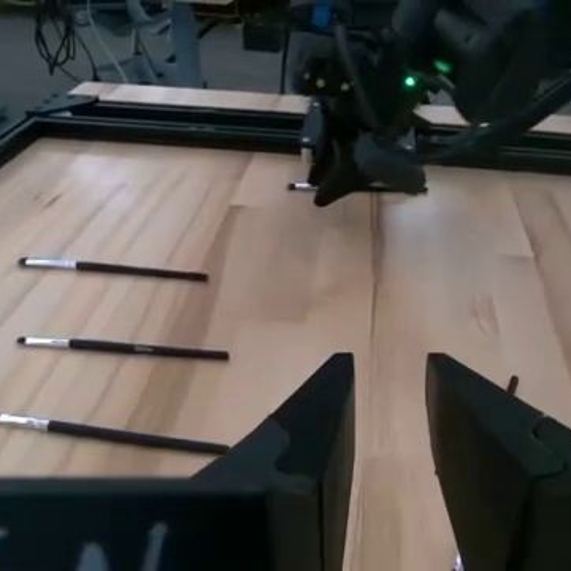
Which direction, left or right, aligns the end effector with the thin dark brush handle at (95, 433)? My answer: left.
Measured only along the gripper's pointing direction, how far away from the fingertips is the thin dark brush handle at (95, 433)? Around 0.143 metres to go.
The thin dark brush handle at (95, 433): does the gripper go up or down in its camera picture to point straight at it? Shift down.
